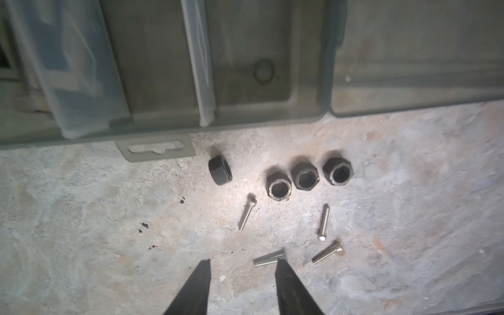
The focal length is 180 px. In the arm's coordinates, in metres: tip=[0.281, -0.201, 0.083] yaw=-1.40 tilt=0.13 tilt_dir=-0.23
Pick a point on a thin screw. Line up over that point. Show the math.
Thin screw: pixel (251, 201)
Where the gripper would land: (240, 193)
Error right in the image ~ 0.009 m
Error up in the image ~ -0.006 m
Image right, in the arm's axes = (cos(yaw), sin(yaw)) = (cos(-1.40), sin(-1.40)) = (0.170, -0.985)
Image up, in the arm's axes = (-sin(yaw), cos(yaw)) = (0.985, 0.170)
Move = error right * image right + error up * image up = 0.009 * (0.170, -0.985) + (-0.006) * (0.985, 0.170) = (-0.004, -0.010) m
Target = tip + move = (0.281, -0.201) + (-0.004, -0.010) = (0.277, -0.211) m
Length of the move = sqrt((-0.004)**2 + (-0.010)**2) = 0.011 m
Already lined up (within 0.02 m)? 0.011 < 0.02, so yes
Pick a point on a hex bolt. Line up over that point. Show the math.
Hex bolt: pixel (335, 247)
Where the gripper would land: (240, 193)
Error right in the image ~ 0.100 m
Error up in the image ~ -0.062 m
Image right, in the arm's axes = (cos(yaw), sin(yaw)) = (cos(-1.40), sin(-1.40)) = (0.170, -0.985)
Image up, in the arm's axes = (-sin(yaw), cos(yaw)) = (0.985, 0.170)
Move = error right * image right + error up * image up = 0.100 * (0.170, -0.985) + (-0.062) * (0.985, 0.170) = (-0.044, -0.109) m
Target = tip + move = (0.281, -0.201) + (-0.044, -0.109) = (0.237, -0.310) m
Length of the move = sqrt((-0.044)**2 + (-0.109)**2) = 0.118 m
Already lined up (within 0.02 m)? 0.118 >= 0.02, so no
